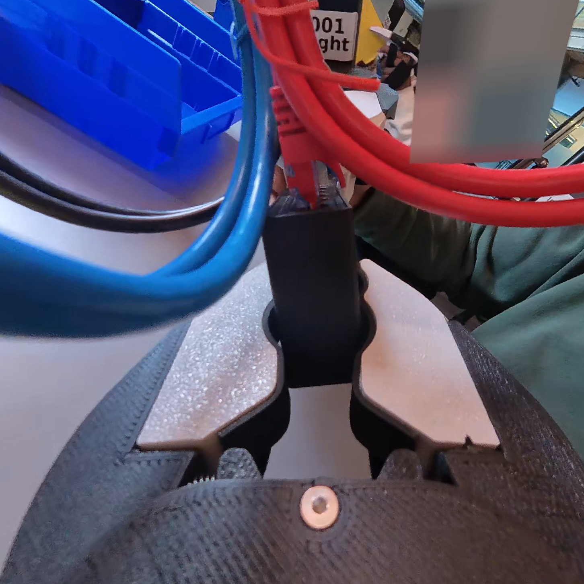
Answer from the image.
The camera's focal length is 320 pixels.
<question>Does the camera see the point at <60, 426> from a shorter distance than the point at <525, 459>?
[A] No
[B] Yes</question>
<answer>A</answer>
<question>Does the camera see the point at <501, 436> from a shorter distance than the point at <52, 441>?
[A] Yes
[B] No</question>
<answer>A</answer>
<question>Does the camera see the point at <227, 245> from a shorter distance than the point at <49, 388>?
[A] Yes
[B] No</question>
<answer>A</answer>
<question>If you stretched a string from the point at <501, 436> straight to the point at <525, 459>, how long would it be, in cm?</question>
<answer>0.5 cm</answer>
